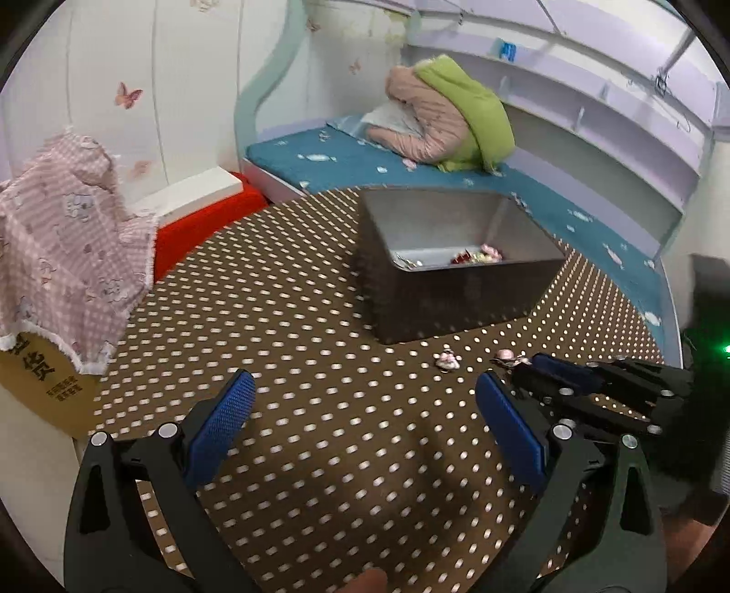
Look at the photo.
From this vantage point, how far off is the grey metal box at x=456, y=292? A rough figure will do.
The grey metal box at x=456, y=292 has a depth from the camera of 16 cm.

What's the spatial distance between the surface at x=565, y=354 and the brown dotted tabletop at x=297, y=319? A rough figure will do.
As the crow flies, the surface at x=565, y=354 to the brown dotted tabletop at x=297, y=319 is 22 cm.

If you measured from the camera, how much farther would the teal sheet at x=347, y=160 be than the surface at x=426, y=483? A rough figure will do.
Relative to the camera, the teal sheet at x=347, y=160 is deeper than the surface at x=426, y=483 by 99 cm.

Please give distance of the surface at x=220, y=202 from the red cushion at x=201, y=228. A rough figure will do.
Taking depth into account, the surface at x=220, y=202 and the red cushion at x=201, y=228 are 13 cm apart.

What's the distance between the grey metal box at x=456, y=292 and the teal sheet at x=347, y=160? A rough figure will do.
The segment joining the grey metal box at x=456, y=292 and the teal sheet at x=347, y=160 has a length of 112 cm.

How far does the surface at x=426, y=483 sit from the surface at x=321, y=324? A rough figure will do.
From the surface at x=321, y=324 to the surface at x=426, y=483 it is 13 cm.

